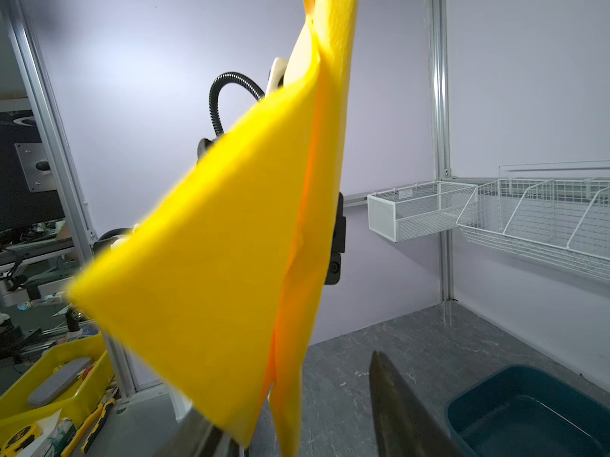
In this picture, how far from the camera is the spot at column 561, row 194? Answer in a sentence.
In camera coordinates, the spot at column 561, row 194 has a depth of 54.3 centimetres.
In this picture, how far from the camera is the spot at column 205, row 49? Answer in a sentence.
In camera coordinates, the spot at column 205, row 49 has a depth of 62.7 centimetres.
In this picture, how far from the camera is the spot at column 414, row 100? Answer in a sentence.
In camera coordinates, the spot at column 414, row 100 has a depth of 78.3 centimetres.
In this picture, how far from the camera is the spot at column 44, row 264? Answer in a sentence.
In camera coordinates, the spot at column 44, row 264 has a depth of 67.3 centimetres.
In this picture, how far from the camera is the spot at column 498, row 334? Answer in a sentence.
In camera coordinates, the spot at column 498, row 334 has a depth of 70.9 centimetres.
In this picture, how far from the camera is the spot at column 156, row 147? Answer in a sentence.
In camera coordinates, the spot at column 156, row 147 has a depth of 64.1 centimetres.
